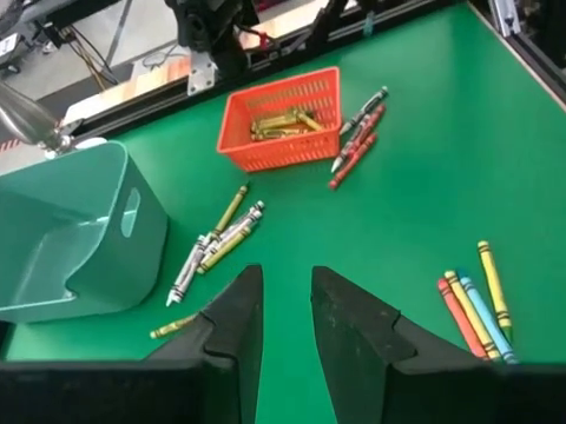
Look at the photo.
Question: Tell me the gap between the fingertips and the yellow-green crayon seen at (487, 259). Give it in cm.
Answer: 28.9

